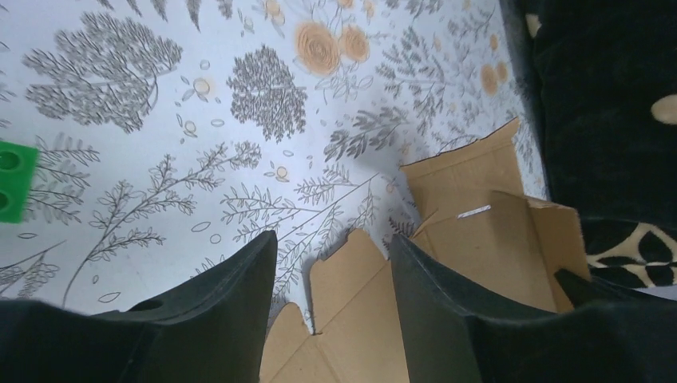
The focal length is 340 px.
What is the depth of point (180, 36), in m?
0.197
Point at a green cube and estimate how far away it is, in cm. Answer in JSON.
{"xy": [14, 179], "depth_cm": 13.4}
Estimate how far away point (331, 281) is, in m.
0.246
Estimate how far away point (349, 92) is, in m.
0.278
